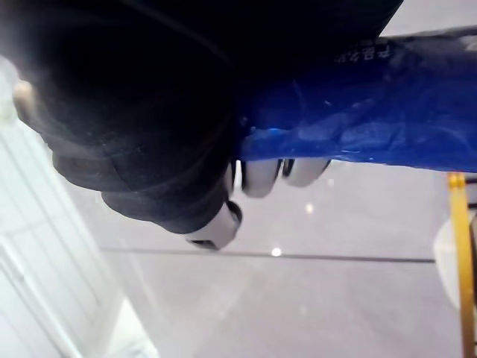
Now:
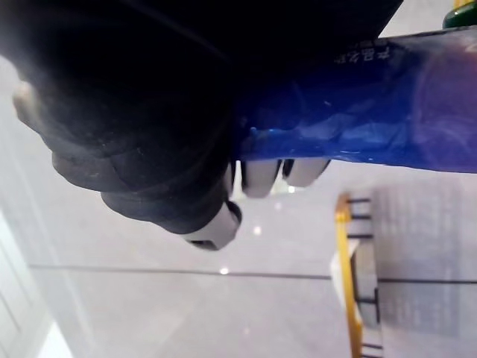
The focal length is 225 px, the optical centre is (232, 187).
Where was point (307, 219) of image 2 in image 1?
[377, 192]
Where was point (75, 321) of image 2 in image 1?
[142, 297]
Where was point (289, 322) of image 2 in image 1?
[356, 309]
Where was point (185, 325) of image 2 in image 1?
[241, 305]
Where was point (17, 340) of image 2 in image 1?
[97, 313]
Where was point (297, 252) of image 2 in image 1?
[364, 231]
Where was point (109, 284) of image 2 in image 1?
[167, 265]
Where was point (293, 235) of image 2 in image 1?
[359, 211]
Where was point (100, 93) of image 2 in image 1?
on the gripper
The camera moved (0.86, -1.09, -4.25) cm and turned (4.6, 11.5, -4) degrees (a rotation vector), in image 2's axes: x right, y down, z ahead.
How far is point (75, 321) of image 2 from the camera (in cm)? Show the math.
Same point in image 1: (142, 297)
Lens distortion: small
Without the rotation = (142, 297) rotated by (-4.6, -11.5, 4) degrees = (68, 326)
Disparity in x = 68 - 75 = -7 px, too small to triangulate
Depth ≈ 91.7 cm
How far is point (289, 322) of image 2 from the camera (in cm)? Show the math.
Same point in image 1: (356, 309)
Lens distortion: small
Without the rotation = (356, 309) rotated by (-4.6, -11.5, 4) degrees = (298, 329)
Disparity in x = 298 - 289 = 9 px, too small to triangulate
Depth ≈ 51.2 cm
